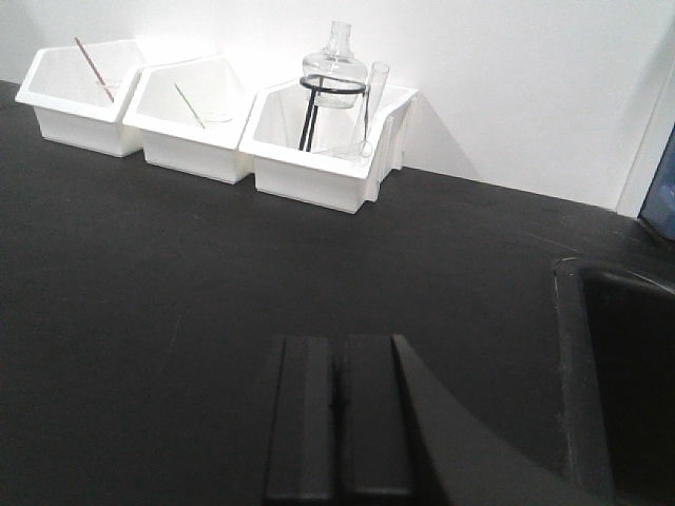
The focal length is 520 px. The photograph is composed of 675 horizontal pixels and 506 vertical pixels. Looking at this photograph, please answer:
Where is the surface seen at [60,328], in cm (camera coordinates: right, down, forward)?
(-19.7, 6.5, 37.1)

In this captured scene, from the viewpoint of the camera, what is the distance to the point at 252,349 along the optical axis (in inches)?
14.62

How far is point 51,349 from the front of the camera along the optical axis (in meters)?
0.351

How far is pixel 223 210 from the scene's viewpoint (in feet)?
1.863

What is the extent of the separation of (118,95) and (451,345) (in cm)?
49.7

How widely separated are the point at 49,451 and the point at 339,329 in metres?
0.204

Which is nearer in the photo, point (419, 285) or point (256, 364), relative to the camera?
point (256, 364)

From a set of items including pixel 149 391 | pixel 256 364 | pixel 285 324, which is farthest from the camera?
pixel 285 324

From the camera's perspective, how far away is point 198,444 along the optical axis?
0.297 m

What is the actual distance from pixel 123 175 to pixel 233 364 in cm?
36.2

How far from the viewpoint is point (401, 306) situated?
0.443m

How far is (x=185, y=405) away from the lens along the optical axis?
1.048ft

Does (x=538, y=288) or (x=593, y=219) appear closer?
(x=538, y=288)

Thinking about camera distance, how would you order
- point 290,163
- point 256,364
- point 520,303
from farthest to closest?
point 290,163, point 520,303, point 256,364

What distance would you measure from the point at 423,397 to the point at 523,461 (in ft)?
0.066

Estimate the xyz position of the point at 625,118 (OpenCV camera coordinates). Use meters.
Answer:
(0.362, -0.148, 0.651)

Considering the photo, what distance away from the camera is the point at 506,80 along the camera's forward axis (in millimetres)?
679

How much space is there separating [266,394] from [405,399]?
25 millimetres

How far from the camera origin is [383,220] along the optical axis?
1.924ft

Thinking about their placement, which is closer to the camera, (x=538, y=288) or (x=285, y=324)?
(x=285, y=324)

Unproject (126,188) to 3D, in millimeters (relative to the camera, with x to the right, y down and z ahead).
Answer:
(-241, -56, 594)

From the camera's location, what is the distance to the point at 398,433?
0.284 ft

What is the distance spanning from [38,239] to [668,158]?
2.294 feet
